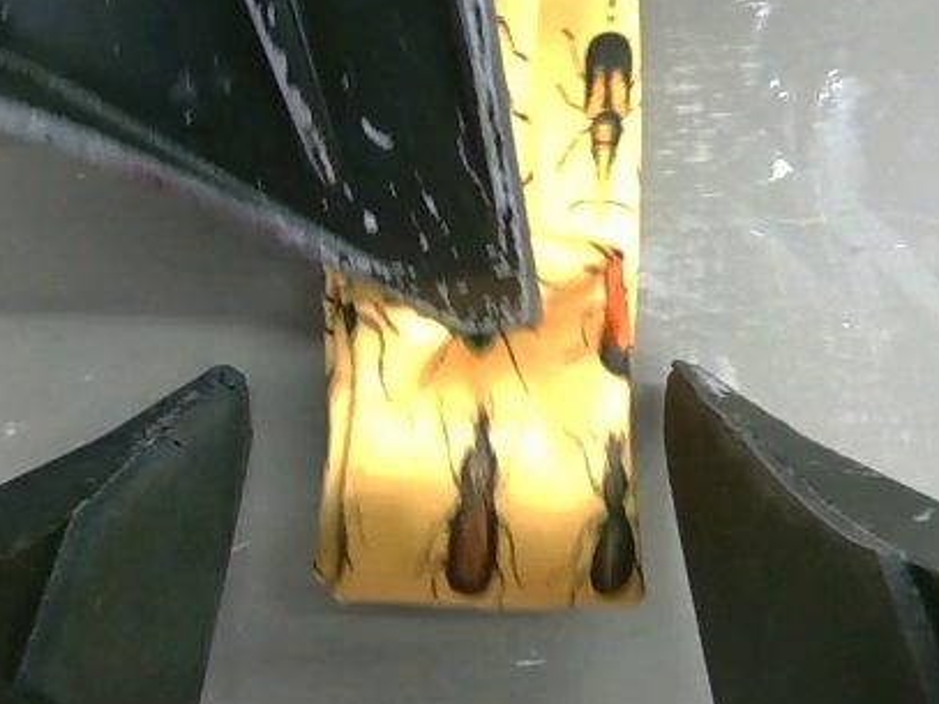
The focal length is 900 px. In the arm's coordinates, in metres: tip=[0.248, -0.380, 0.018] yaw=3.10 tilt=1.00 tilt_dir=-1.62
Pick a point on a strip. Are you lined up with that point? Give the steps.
Strip: at (478, 478)
Spot straight below the gripper: (453, 389)
Error right in the image ≈ 0.003 m
Error up in the image ≈ -0.012 m
Image right, in the arm's axes = (cos(yaw), sin(yaw)) = (cos(3.10), sin(3.10)) = (-0.999, 0.042)
Image up, in the arm's axes = (-sin(yaw), cos(yaw)) = (-0.042, -0.999)
Move = error right × image right + error up × image up = 0.003 × (-0.999, 0.042) + (-0.012) × (-0.042, -0.999) = (-0.002, 0.012) m
Goal = tip + move = (0.248, -0.380) + (-0.002, 0.012) = (0.246, -0.368) m
Distance to move = √((-0.002)² + 0.012²) = 0.012 m
Lined up (within 0.02 m)? 0.012 < 0.02, so yes
